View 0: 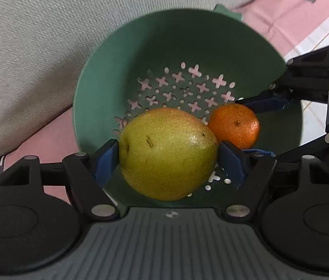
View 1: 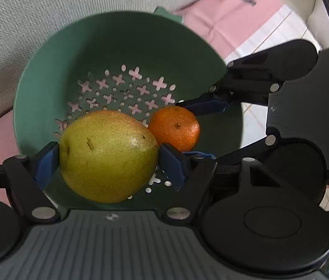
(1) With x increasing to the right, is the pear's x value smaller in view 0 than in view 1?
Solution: No.
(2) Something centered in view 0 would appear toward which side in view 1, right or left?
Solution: Left.
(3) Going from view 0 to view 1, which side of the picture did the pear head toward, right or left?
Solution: Left.
